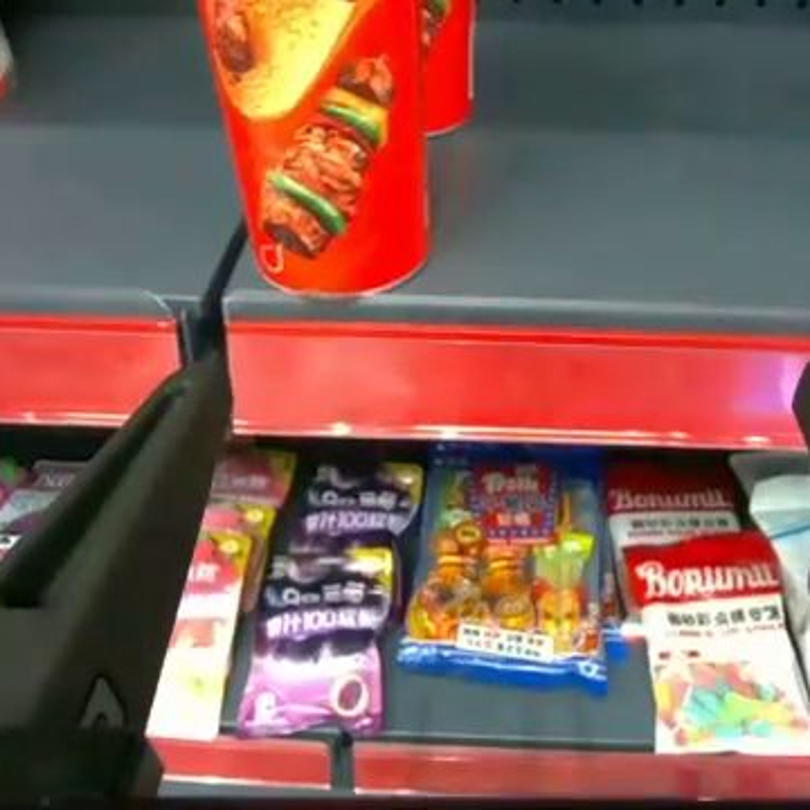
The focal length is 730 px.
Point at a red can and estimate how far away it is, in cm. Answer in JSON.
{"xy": [316, 59], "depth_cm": 21.1}
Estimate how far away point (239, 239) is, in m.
0.300
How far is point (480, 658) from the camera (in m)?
0.584
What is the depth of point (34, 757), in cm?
6.2
